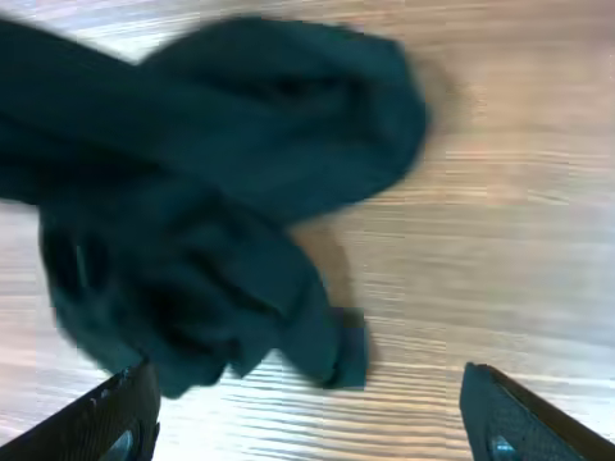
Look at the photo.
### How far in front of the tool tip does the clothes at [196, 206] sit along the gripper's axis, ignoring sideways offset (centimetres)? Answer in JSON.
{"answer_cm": 23.0}

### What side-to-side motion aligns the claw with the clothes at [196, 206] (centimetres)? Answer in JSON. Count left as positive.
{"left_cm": 9.7}

